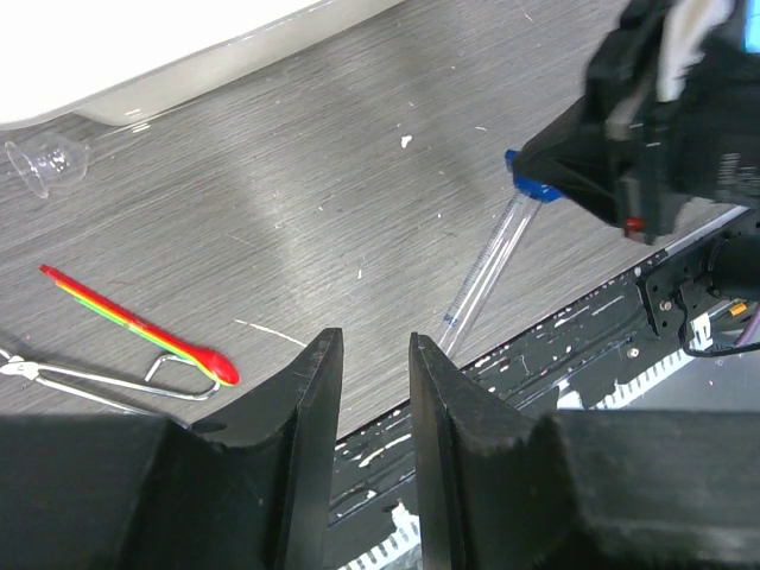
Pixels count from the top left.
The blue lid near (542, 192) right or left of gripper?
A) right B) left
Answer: A
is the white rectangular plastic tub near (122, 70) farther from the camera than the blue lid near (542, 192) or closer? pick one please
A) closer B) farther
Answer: A
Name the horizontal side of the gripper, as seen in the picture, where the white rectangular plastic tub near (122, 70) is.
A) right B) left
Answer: B
